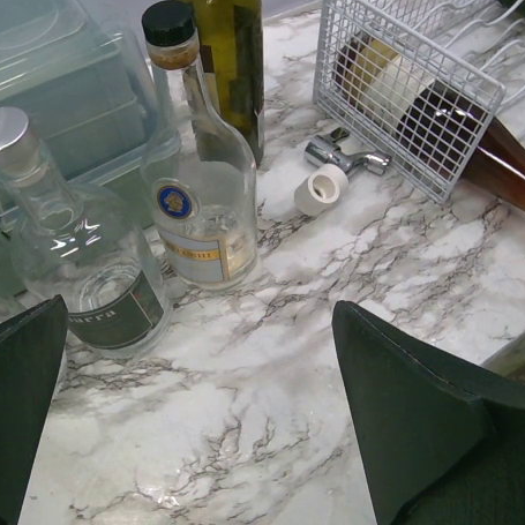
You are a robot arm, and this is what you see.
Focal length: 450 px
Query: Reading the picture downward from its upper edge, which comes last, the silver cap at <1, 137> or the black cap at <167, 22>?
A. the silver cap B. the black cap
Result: A
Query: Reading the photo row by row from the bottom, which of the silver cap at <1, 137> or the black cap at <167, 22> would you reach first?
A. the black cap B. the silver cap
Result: B
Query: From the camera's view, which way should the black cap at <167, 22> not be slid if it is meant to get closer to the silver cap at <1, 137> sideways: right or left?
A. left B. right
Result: B
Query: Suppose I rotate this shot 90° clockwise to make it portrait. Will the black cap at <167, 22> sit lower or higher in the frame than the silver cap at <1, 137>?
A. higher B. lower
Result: B
